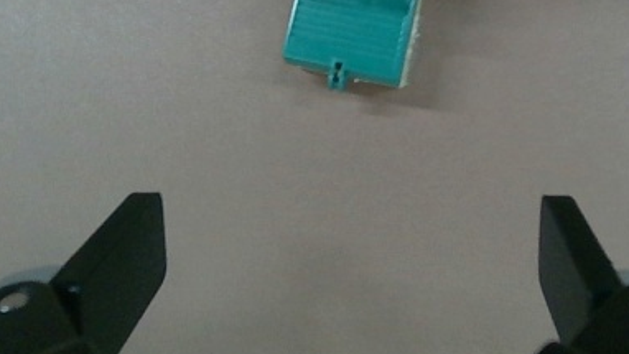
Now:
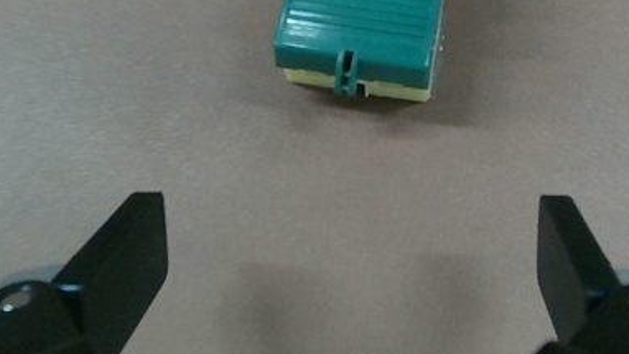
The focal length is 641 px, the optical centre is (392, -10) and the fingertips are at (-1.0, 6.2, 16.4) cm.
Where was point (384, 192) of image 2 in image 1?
[366, 157]
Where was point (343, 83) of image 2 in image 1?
[334, 81]
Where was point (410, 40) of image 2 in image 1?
[387, 55]
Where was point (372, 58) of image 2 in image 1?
[357, 68]
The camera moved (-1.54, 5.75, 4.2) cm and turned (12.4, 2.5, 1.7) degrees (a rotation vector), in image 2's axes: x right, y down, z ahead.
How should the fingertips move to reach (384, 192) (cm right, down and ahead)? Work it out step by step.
Same point in image 1: (366, 157)
Lens distortion: small
Corrected for the turn = (366, 157) rotated by (-12.4, -2.5, -1.7) degrees = (342, 319)
Parallax in y = 319 − 192 = 127 px
Pixels from centre = 319 − (-10) = 329 px
Depth = (focal length × move down − pixels from centre × move ahead) / parallax = (641 × 5.75 − 329 × 4.2) / 127 = (3685.75 − 1381.8) / 127 = 2303.95 / 127 = 18.1 cm
Right of the camera = (x − centre x) × depth / focal length = (384 − 392) × 18.1 / 641 = -0.2 cm
Down from the camera = (y − centre y) × depth / focal length = (192 − (-10)) × 18.1 / 641 = 5.7 cm
Offset = (right, down, depth) − fingertips = (-0.2, 5.7, 18.1) − (-1.0, 6.2, 16.4) = (0.8, -0.5, 1.7) cm
Is that point where the fingertips would close? no
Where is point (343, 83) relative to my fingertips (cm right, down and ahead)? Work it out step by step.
Same point in image 1: (334, 81)
Lens distortion: small
Corrected for the turn = (334, 81) rotated by (-12.4, -2.5, -1.7) degrees = (306, 233)
Parallax in y = 233 − 83 = 150 px
Pixels from centre = 233 − (-10) = 243 px
Depth = (focal length × move down − pixels from centre × move ahead) / parallax = (641 × 5.75 − 243 × 4.2) / 150 = (3685.75 − 1020.6) / 150 = 2665.15 / 150 = 17.8 cm
Right of the camera = (x − centre x) × depth / focal length = (343 − 392) × 17.8 / 641 = -1.4 cm
Down from the camera = (y − centre y) × depth / focal length = (83 − (-10)) × 17.8 / 641 = 2.6 cm
Offset = (right, down, depth) − fingertips = (-1.4, 2.6, 17.8) − (-1.0, 6.2, 16.4) = (-0.4, -3.6, 1.4) cm
Is that point where the fingertips would close? no
